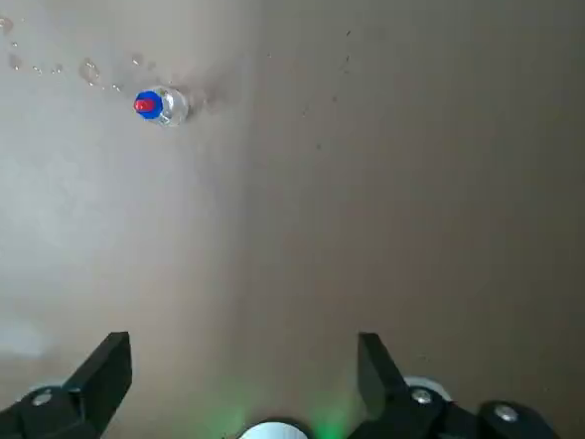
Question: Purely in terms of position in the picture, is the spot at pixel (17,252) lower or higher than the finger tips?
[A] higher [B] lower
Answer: [A]

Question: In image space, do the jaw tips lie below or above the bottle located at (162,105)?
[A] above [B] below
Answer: [B]

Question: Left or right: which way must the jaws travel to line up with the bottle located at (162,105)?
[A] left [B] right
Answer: [A]

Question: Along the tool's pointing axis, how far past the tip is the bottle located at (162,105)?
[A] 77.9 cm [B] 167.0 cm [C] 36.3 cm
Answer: [C]

